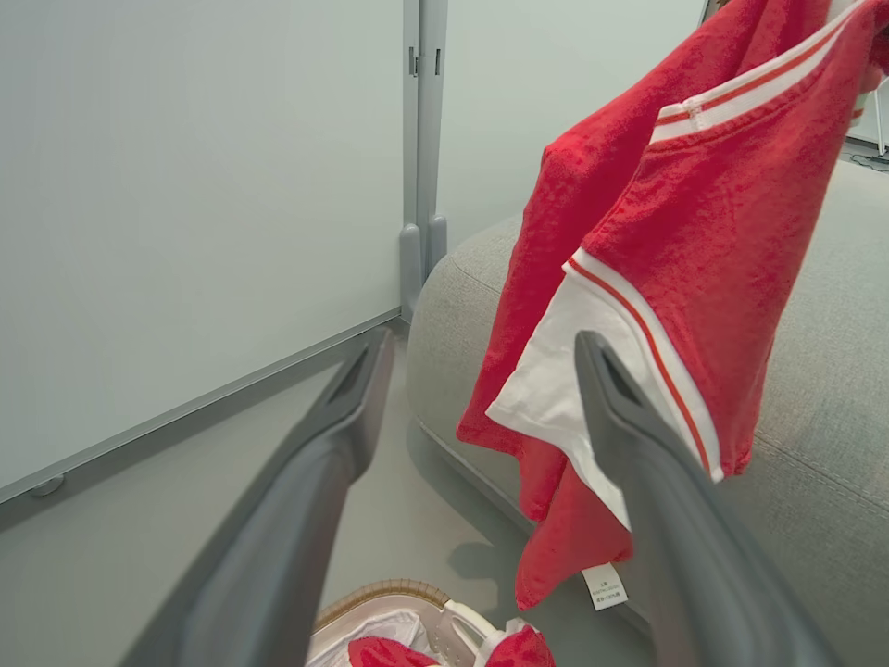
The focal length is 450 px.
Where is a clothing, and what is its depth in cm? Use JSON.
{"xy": [682, 182], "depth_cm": 20.7}
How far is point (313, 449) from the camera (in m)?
0.081
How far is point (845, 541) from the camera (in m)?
0.292
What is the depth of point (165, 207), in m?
0.511
